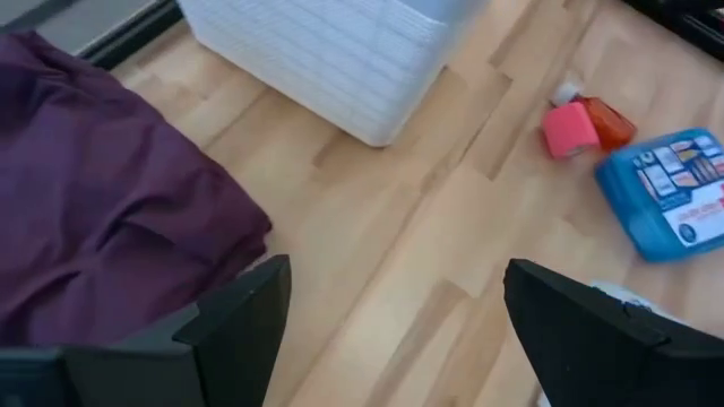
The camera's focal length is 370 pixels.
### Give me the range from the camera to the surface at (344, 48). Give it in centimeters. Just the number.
30

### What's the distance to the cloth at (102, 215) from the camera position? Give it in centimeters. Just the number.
28

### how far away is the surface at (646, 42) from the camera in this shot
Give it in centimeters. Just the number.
65

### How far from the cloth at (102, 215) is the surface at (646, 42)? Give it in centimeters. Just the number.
86

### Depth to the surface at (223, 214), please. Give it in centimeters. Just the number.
30

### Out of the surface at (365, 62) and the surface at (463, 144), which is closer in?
surface at (365, 62)

